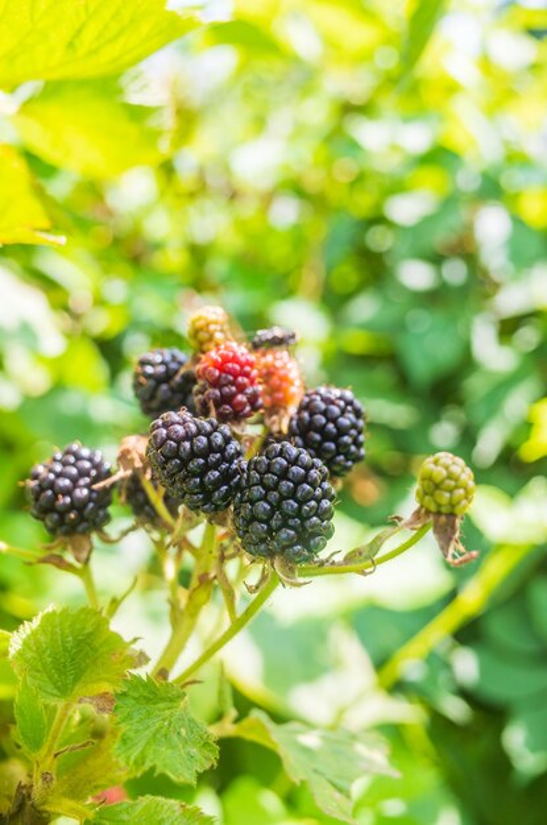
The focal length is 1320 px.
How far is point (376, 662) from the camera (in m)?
0.412
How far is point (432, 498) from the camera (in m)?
0.240
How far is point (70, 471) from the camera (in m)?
0.258
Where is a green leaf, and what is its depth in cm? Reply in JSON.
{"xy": [88, 128], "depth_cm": 34.5}
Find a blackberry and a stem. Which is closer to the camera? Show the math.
Blackberry: at (284, 505), depth ≈ 22.5 cm
Stem: at (191, 602), depth ≈ 25.0 cm
Compare the depths: 22.5 < 25.0
Answer: blackberry
